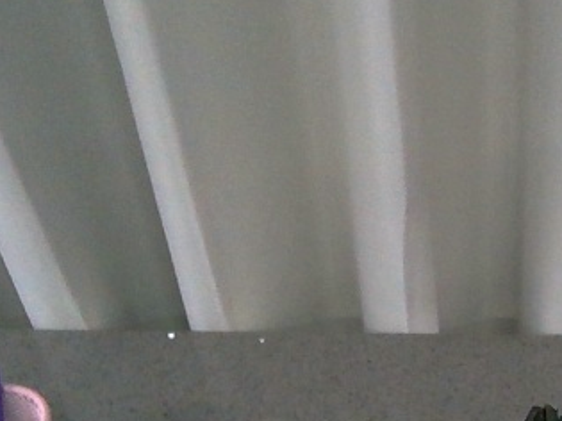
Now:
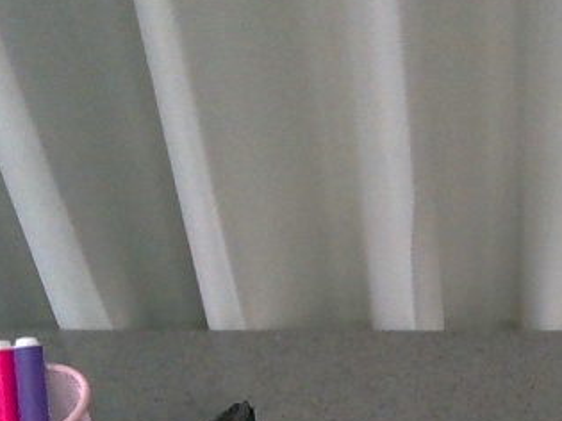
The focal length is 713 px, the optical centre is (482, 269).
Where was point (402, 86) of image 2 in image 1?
[393, 77]
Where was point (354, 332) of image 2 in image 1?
[343, 335]
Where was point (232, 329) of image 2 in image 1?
[214, 330]
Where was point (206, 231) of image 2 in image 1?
[184, 229]
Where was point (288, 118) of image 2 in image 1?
[271, 109]
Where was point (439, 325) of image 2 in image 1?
[434, 327]
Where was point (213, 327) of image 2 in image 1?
[194, 327]
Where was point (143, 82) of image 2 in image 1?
[114, 69]
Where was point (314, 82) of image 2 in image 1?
[299, 70]
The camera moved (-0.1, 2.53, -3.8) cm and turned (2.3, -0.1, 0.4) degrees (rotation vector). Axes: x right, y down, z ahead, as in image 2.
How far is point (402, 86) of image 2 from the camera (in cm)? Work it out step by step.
Match in image 1: (393, 77)
Lens distortion: small
Without the rotation = (393, 77) rotated by (-2.3, 0.1, -0.4) degrees = (394, 108)
Shift in y = 108 - 86 = 22 px
Pixels from centre = 108 - 269 = -161 px
Depth = (focal length · move down - pixels from centre · move ahead) / shift = (713 · 2.53 - (-161) · (-3.8)) / 22 = (1803.89 - 611.8) / 22 = 1192.09 / 22 = 54.2 cm
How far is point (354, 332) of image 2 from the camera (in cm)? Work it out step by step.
Match in image 1: (343, 335)
Lens distortion: small
Without the rotation = (343, 335) rotated by (-2.3, 0.1, -0.4) degrees = (344, 365)
Shift in y = 365 - 332 = 33 px
Pixels from centre = 365 - 269 = 96 px
Depth = (focal length · move down - pixels from centre · move ahead) / shift = (713 · 2.53 - 96 · (-3.8)) / 33 = (1803.89 - (-364.8)) / 33 = 2168.69 / 33 = 65.7 cm
